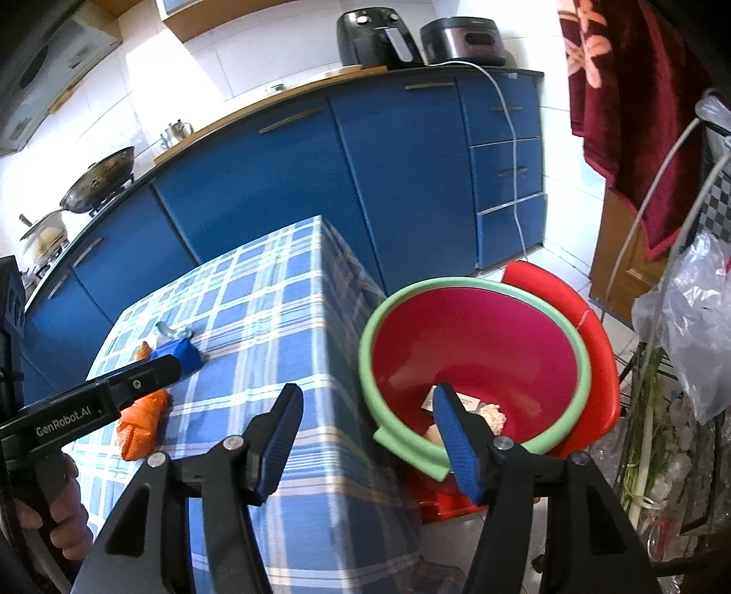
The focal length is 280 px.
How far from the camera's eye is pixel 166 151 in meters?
0.422

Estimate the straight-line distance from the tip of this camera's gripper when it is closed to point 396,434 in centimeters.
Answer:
11.6

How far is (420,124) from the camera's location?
61.3cm

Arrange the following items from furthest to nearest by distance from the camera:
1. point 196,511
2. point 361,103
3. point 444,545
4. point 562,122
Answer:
point 562,122 > point 361,103 > point 444,545 > point 196,511

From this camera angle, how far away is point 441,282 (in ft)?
1.154

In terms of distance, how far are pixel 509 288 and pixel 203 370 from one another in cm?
37.8

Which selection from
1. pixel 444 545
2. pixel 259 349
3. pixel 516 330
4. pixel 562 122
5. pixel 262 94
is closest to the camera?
pixel 259 349

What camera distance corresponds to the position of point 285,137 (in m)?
0.535

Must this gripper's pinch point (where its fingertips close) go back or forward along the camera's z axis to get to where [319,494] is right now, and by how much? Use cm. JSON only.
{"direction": "forward", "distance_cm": 2.3}

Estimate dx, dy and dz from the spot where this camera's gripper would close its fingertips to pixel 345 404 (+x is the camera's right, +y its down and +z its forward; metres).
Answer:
(-0.019, 0.036, 0.095)

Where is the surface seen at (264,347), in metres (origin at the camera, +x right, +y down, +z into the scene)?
(-0.100, 0.029, 0.262)

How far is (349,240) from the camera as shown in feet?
2.505

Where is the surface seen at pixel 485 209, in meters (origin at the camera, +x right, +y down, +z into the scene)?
(0.411, -0.370, 0.858)

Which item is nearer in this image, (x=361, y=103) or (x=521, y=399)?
(x=521, y=399)

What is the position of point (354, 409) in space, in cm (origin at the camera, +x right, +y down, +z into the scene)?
(-1.1, 8.4, 24.4)

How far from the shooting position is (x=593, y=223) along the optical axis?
742mm

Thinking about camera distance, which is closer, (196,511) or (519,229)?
(196,511)

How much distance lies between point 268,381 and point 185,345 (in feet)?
0.366

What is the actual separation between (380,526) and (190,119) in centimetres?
128.3

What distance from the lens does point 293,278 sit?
0.333 m

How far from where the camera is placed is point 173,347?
0.248m

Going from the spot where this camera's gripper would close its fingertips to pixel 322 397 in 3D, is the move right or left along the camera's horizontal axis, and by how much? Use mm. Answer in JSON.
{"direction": "left", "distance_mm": 34}

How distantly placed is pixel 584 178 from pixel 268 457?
113.9cm

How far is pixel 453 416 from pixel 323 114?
2.249ft

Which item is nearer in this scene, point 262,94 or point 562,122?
point 562,122

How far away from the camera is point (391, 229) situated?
788 millimetres

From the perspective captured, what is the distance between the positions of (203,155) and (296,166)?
0.230m
